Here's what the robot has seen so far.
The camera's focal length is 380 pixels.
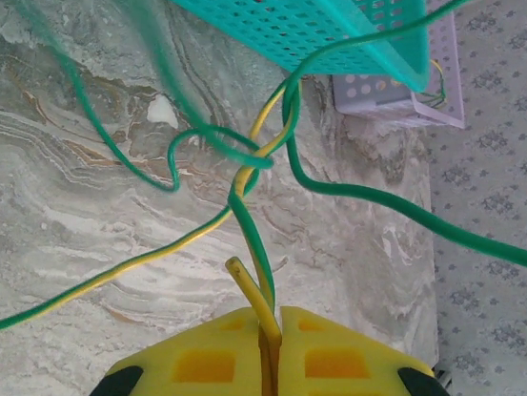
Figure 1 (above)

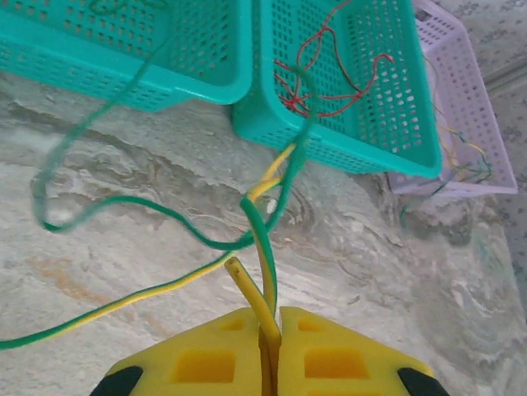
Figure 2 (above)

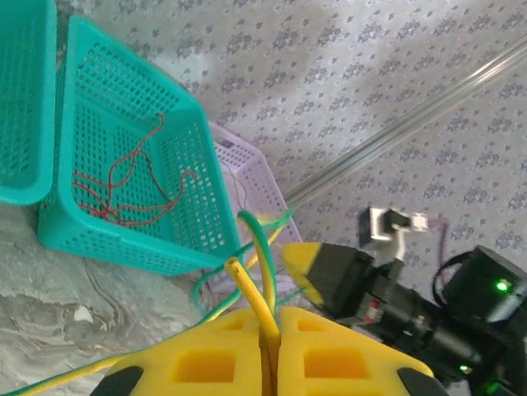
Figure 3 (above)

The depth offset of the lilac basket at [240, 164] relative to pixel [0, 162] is 21.3 inches.
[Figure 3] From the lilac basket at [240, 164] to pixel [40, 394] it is 24.8 inches.
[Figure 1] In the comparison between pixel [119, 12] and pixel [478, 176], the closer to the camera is pixel [119, 12].
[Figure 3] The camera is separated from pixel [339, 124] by 35.7 inches.
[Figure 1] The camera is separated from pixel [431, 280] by 25.0 inches.
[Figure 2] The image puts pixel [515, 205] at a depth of 31.6 inches.
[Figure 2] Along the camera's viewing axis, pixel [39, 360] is 9.8 inches out.
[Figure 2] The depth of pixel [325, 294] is 16.3 inches.
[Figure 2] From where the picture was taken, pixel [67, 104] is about 11.9 inches away.
